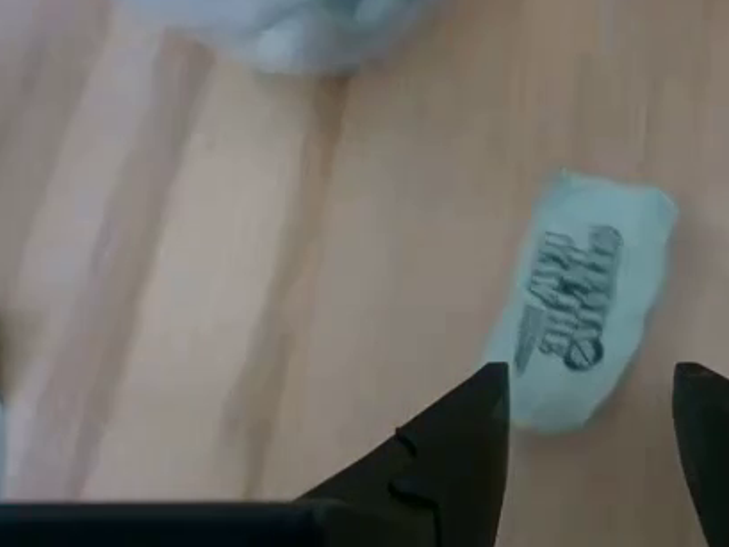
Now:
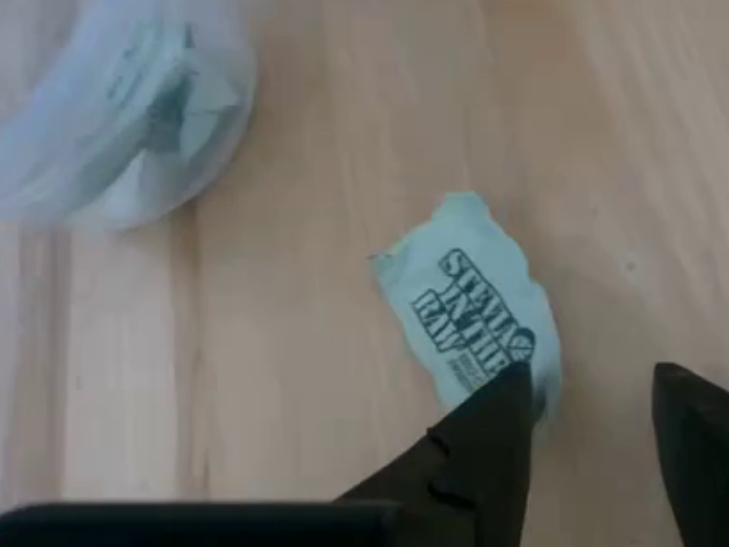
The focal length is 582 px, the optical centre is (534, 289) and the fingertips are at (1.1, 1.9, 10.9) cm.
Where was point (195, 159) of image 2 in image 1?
[364, 28]
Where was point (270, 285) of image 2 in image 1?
[403, 179]
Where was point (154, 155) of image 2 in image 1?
[325, 11]
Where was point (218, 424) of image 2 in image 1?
[312, 299]
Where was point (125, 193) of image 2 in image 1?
[283, 38]
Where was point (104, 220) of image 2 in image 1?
[252, 58]
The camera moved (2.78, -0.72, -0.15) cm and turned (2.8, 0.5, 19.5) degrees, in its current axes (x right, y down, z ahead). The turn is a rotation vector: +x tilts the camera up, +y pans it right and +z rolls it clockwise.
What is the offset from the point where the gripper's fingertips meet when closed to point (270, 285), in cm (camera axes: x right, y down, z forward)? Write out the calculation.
Same point in image 1: (403, 179)
Lens distortion: small
Corrected for the turn = (403, 179) rotated by (-2.8, -0.5, -19.5) degrees = (374, 258)
Shift in x = 374 - 270 = 104 px
Pixels from centre = 374 - 534 = -160 px
Depth = (focal length * move right - pixels from centre * move ahead) / shift = (582 * 2.78 - (-160) * (-0.15)) / 104 = (1617.96 - 24) / 104 = 1593.96 / 104 = 15.3 cm
Right of the camera = (x - centre x) * depth / focal length = (270 - 534) * 15.3 / 582 = -6.9 cm
Down from the camera = (y - centre y) * depth / focal length = (285 - 289) * 15.3 / 582 = -0.1 cm
From the fingertips = (right, down, depth) - fingertips = (-6.9, -0.1, 15.3) - (1.1, 1.9, 10.9) = (-8.0, -2.0, 4.4) cm
Between the fingers? no
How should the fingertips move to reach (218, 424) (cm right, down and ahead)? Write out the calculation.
Same point in image 1: (312, 299)
Lens distortion: small
Corrected for the turn = (312, 299) rotated by (-2.8, -0.5, -19.5) degrees = (326, 402)
Shift in x = 326 - 218 = 108 px
Pixels from centre = 326 - 534 = -208 px
Depth = (focal length * move right - pixels from centre * move ahead) / shift = (582 * 2.78 - (-208) * (-0.15)) / 108 = (1617.96 - 31.2) / 108 = 1586.76 / 108 = 14.7 cm
Right of the camera = (x - centre x) * depth / focal length = (218 - 534) * 14.7 / 582 = -8.0 cm
Down from the camera = (y - centre y) * depth / focal length = (424 - 289) * 14.7 / 582 = 3.4 cm
From the fingertips = (right, down, depth) - fingertips = (-8.0, 3.4, 14.7) - (1.1, 1.9, 10.9) = (-9.1, 1.5, 3.8) cm
Between the fingers? no
